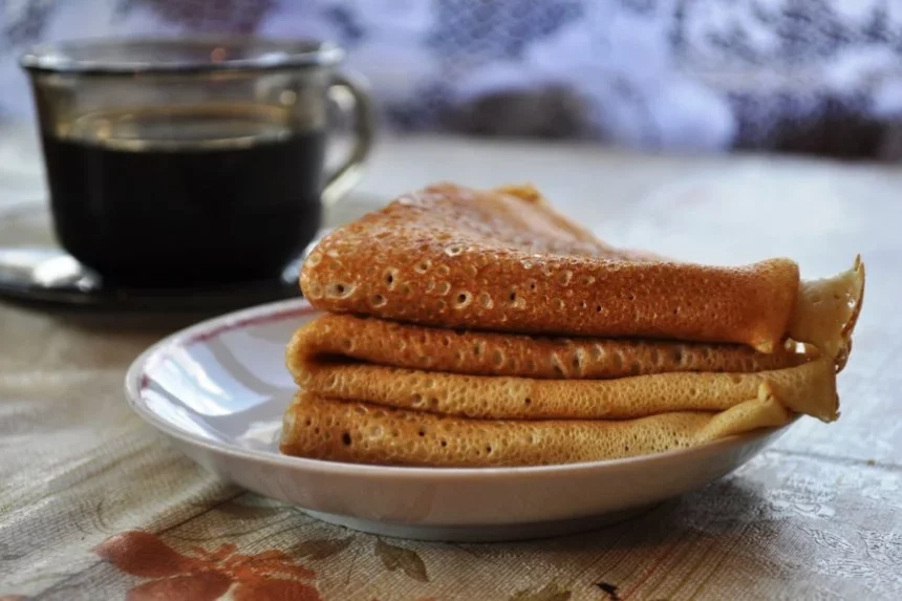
The nearer to the camera, of the glass cup handle and the white plate, is the white plate.
Depth comparison of the golden brown crepe seen at 541,373 and the glass cup: the farther is the glass cup.
Straight-line distance, the glass cup seen at 191,154 to the golden brown crepe seen at 541,373: 204 mm.
The segment joining the white plate seen at 462,505 and the glass cup handle seen at 362,132 has a length of 329 mm.
Of the surface at 439,269 and the surface at 256,123, the more distant from the viewpoint is the surface at 256,123.
The distance separating the surface at 256,123 and the surface at 211,144 is roughly 27 mm.
Relative to the camera, the surface at 151,276 sits at a depth of 570 mm.
The distance separating the surface at 439,269 and the surface at 151,276 is roughly 194 mm.
